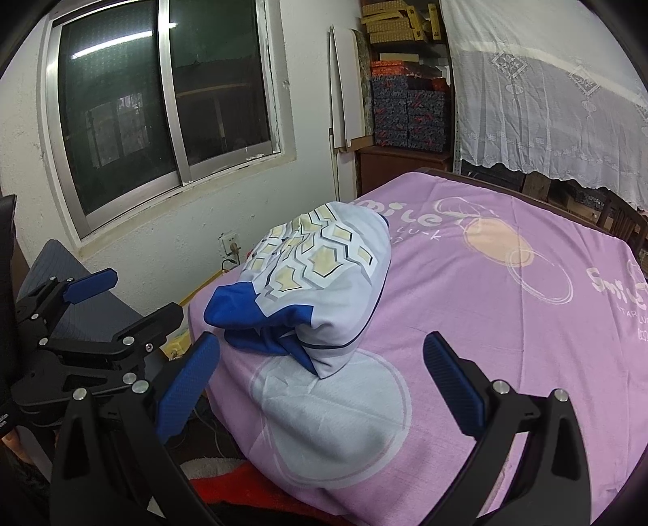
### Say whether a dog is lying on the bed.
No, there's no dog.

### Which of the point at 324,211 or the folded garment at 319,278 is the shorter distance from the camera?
folded garment at 319,278

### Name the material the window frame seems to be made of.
Metal, probably aluminium.

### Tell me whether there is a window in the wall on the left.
Yes, there is a sliding window in the left wall.

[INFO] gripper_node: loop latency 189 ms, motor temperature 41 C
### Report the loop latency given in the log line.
The loop latency is 189 ms.

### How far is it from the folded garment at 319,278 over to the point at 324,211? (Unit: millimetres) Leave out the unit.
136

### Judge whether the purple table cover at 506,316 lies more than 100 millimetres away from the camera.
yep

